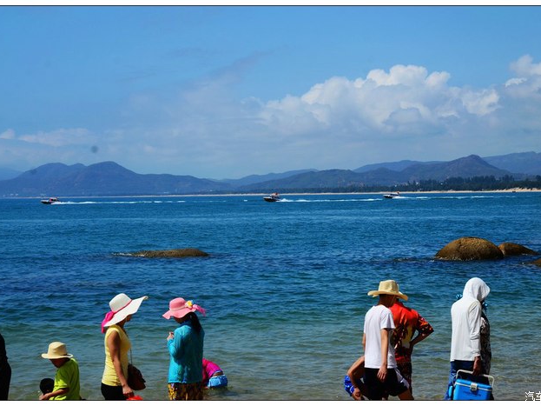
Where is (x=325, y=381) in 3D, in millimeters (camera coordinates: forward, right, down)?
(11872, 912, 2967)

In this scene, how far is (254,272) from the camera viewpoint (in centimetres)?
3067

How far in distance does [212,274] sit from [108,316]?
22.3m

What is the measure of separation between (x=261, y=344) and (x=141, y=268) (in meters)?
17.8

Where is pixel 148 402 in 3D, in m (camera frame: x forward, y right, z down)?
(7.86, -1.35, 2.20)

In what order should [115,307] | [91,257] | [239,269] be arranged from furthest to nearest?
[91,257] > [239,269] > [115,307]

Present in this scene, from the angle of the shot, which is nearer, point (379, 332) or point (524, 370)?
point (379, 332)

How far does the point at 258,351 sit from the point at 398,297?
6775 millimetres

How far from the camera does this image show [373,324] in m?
7.55

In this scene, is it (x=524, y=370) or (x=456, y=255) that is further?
(x=456, y=255)

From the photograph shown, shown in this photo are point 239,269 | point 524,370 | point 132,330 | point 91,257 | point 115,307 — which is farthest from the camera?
point 91,257

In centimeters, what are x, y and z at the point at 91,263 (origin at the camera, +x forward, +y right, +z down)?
(3608, -907, 308)

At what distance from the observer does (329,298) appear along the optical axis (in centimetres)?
2199

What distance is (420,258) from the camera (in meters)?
34.9

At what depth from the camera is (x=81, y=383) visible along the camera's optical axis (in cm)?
1195

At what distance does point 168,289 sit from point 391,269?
34.2 feet

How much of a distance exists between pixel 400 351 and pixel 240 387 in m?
4.24

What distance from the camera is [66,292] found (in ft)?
79.1

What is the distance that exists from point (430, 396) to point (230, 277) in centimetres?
1839

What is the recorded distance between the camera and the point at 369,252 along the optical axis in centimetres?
4078

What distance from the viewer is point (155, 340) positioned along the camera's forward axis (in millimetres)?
15533

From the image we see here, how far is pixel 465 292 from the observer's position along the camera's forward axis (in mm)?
7809

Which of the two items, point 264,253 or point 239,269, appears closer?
point 239,269
